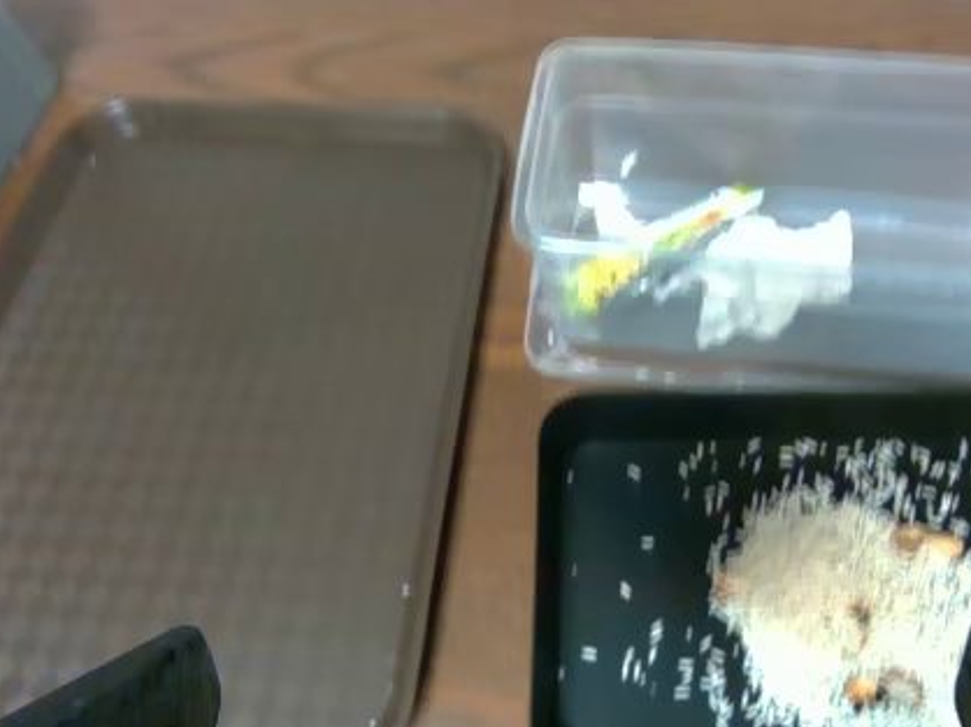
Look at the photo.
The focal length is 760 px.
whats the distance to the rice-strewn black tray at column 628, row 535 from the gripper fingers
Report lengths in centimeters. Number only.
28.1
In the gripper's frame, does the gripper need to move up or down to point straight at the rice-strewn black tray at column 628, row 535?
down
